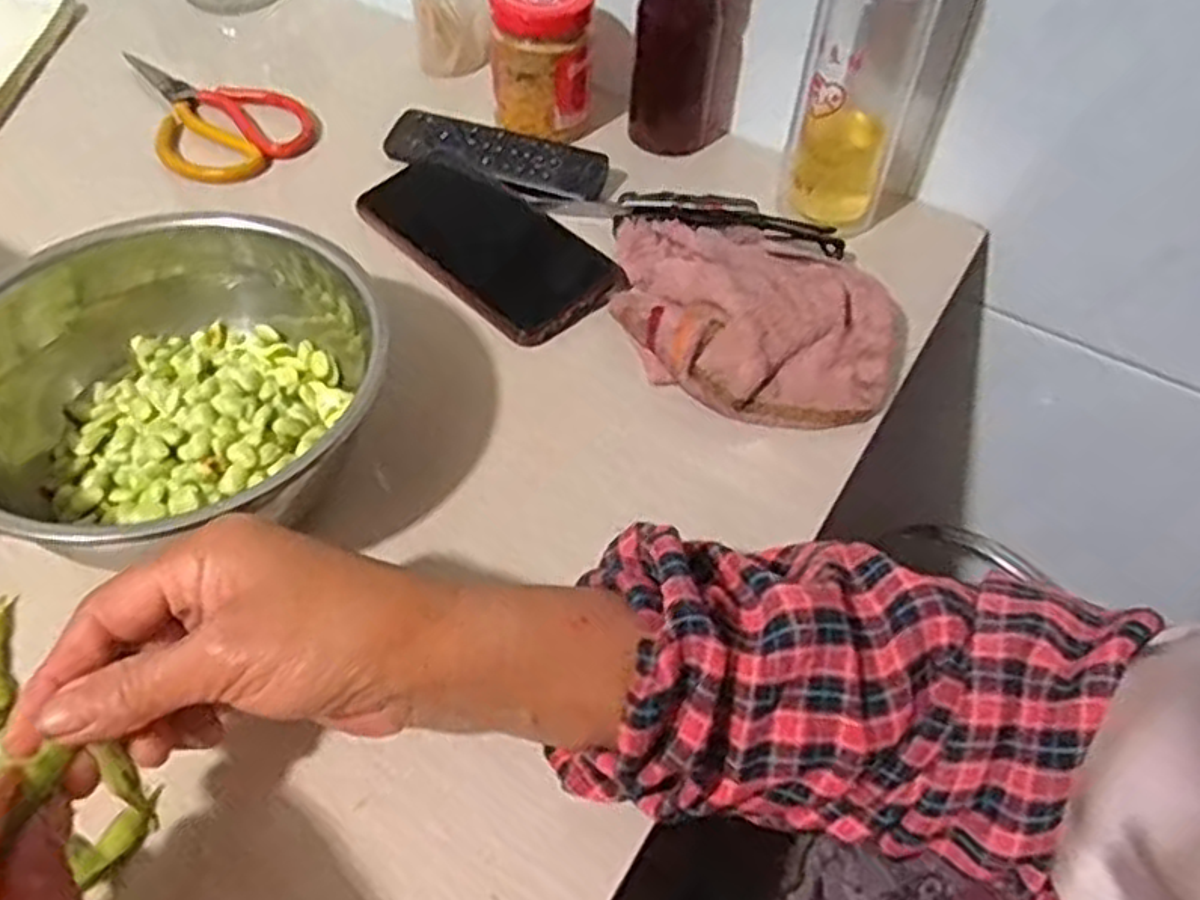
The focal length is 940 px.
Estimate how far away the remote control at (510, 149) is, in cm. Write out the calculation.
Edge pixels: (390, 131), (608, 182)
Actual size across the line of sight ≈ 14.8 cm
Size in pixels = √((608 − 390)² + (182 − 131)²) = 224 px
Depth = focal length × actual size / size in pixels = 940 × 14.8 / 224 = 62.1 cm
